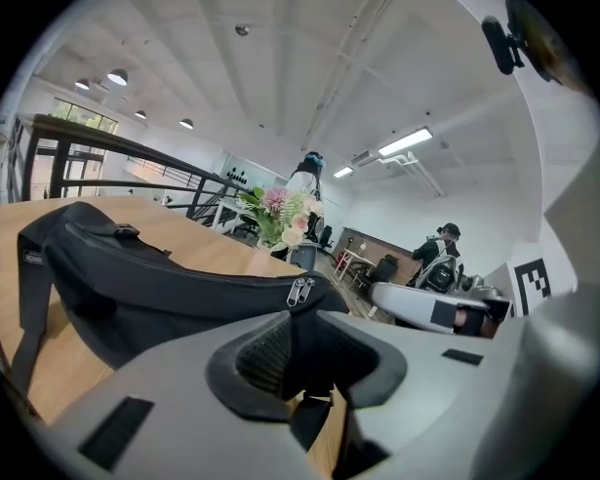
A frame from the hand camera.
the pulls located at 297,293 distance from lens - 155 mm
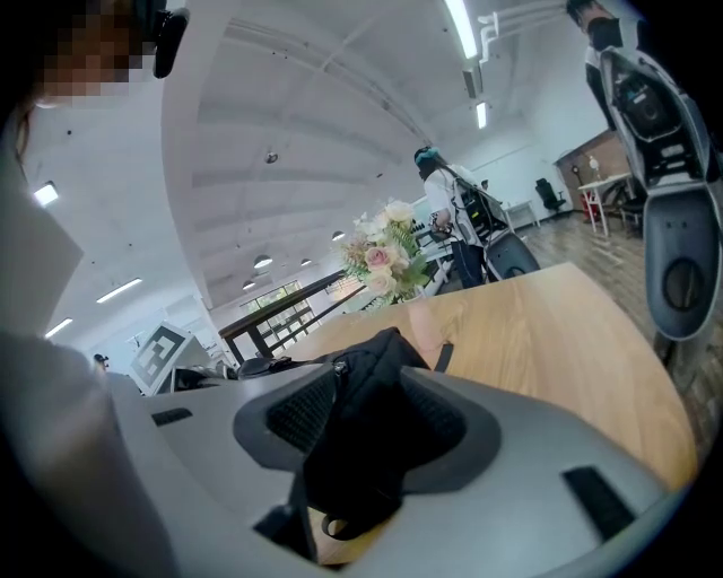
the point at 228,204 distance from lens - 3036 mm
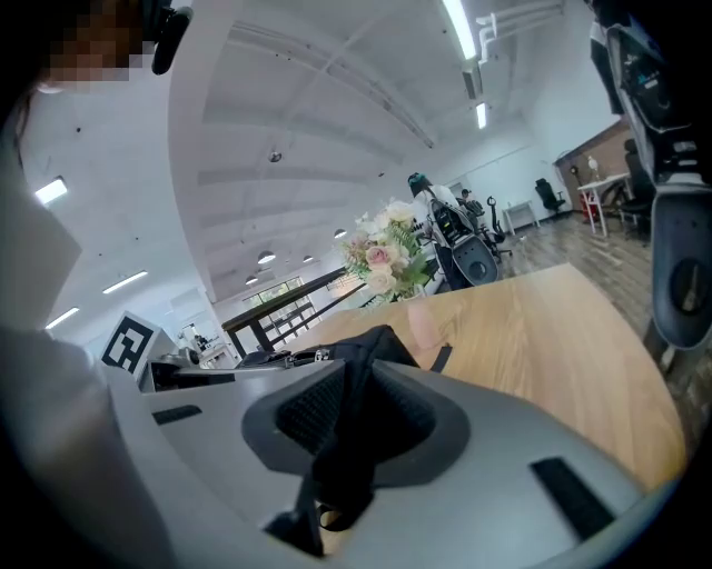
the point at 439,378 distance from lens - 77 mm
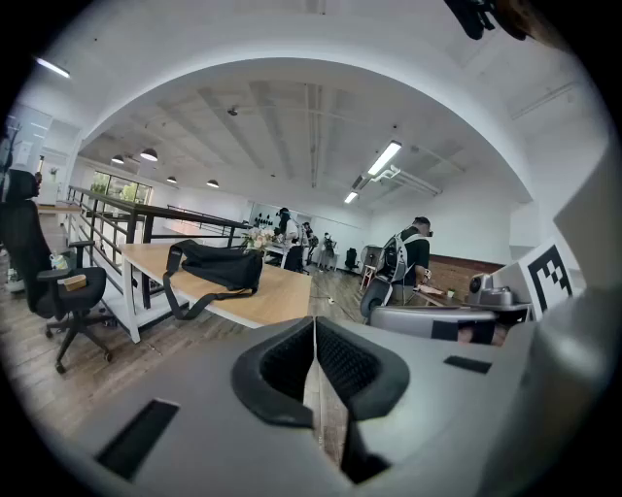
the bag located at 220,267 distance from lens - 619 mm
